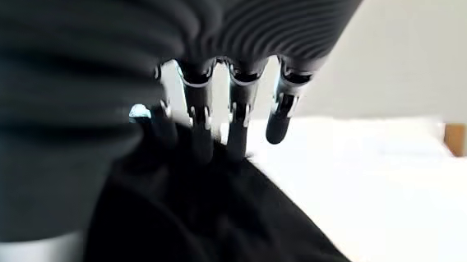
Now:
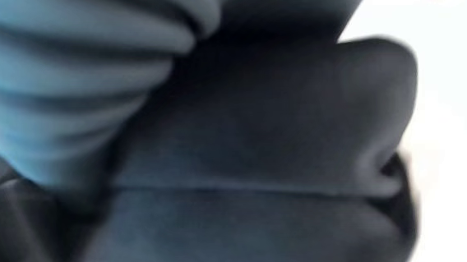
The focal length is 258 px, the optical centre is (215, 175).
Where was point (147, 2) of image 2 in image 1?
on the gripper
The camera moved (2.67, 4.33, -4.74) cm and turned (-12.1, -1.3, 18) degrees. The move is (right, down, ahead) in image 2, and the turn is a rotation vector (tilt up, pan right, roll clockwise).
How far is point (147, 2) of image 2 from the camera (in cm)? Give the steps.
Same point in image 1: it moves with the camera, so can't triangulate
Depth by eye ≈ 4.9 cm
